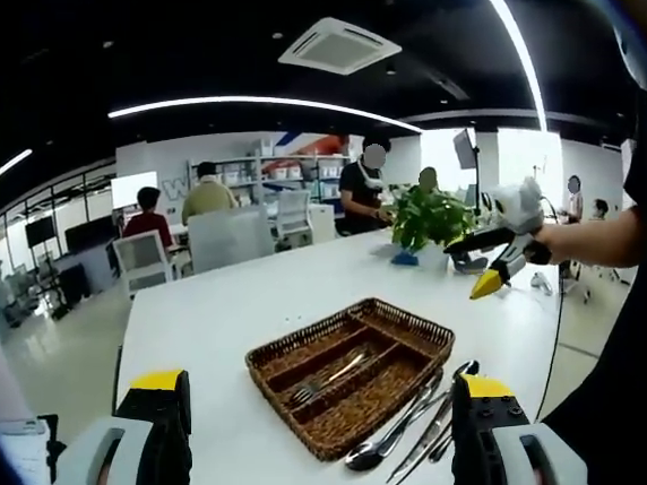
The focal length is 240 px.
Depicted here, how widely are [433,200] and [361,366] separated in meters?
0.63

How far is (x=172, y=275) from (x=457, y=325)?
1.94m

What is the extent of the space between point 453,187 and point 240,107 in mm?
4710

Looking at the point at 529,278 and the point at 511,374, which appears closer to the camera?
the point at 511,374

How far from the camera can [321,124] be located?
4977 mm

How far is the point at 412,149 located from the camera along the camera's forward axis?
540.2 centimetres

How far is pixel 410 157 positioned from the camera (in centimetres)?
549.6

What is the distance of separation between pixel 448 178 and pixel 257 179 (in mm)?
4147

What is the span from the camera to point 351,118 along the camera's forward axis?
509.9 centimetres

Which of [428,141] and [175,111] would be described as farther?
[428,141]

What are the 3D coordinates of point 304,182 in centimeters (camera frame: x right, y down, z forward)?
(-37.9, -122.5, 477.5)

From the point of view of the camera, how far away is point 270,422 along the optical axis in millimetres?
296

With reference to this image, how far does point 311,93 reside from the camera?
3.50m

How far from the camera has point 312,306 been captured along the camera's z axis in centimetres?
66.6

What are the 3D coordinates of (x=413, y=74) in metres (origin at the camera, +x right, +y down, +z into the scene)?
(1.362, -2.621, 2.818)

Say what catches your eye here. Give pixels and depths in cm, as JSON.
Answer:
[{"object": "plant", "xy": [430, 214], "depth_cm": 76.4}]

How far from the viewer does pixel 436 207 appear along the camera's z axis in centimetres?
75.9

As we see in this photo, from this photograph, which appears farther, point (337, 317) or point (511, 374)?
point (337, 317)
